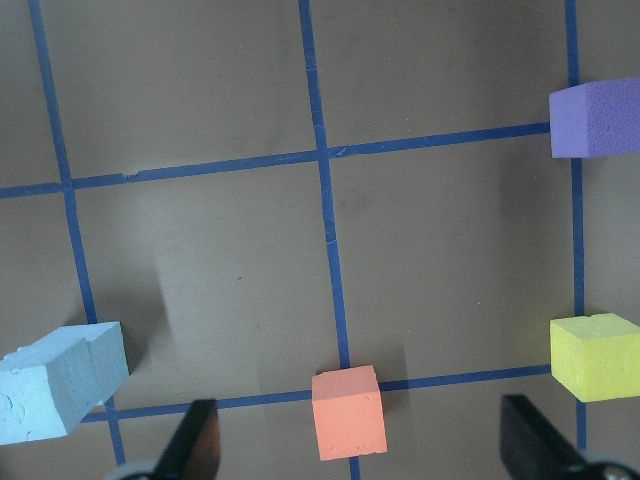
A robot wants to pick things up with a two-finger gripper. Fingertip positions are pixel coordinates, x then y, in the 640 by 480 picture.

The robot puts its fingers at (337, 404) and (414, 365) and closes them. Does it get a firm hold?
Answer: No

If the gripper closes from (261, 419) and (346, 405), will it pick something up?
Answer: No

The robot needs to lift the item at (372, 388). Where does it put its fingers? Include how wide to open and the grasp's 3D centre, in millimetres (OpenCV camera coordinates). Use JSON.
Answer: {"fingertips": [[305, 414], [391, 403]], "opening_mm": 83, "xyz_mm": [25, 162, 447]}

